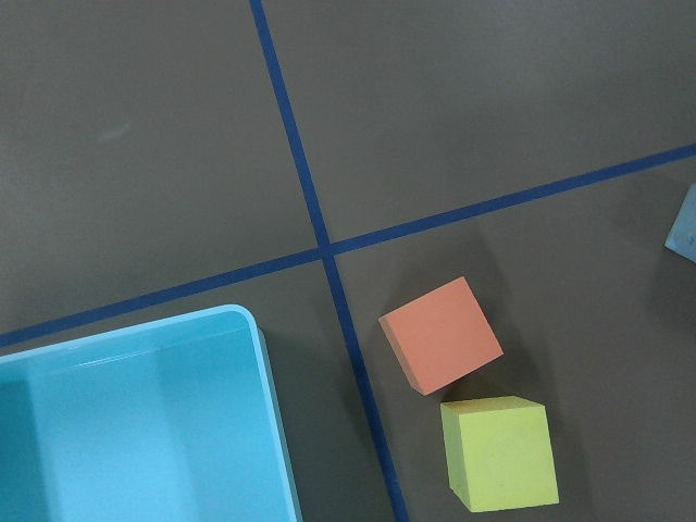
Along the viewing direction, how far away is the point at x=286, y=347, in m? Roughly is fine.
About 0.40 m

Depth of the point at x=660, y=64 from the viewer, in m? Roughly is fine.
About 0.45 m

Where along the depth axis is the point at x=516, y=25, counting from the camera, in m? Roughly is fine.
About 0.45 m

Does the point at x=98, y=198 lie beyond 0.5 m of the camera?
Nope

Depth of the point at x=395, y=438 from the viewer, in m? Roughly is fine.
About 0.39 m

Give me the depth of the point at x=592, y=506. [m] Roughly is fine.
About 0.39 m

Can you tell how far the point at x=524, y=487 is from the camera, in m? Roughly is fine.
About 0.34 m

Estimate how far the point at x=286, y=347 lies from the point at x=660, y=64 in the physical scene. [m] Roughly is fine.
About 0.41 m

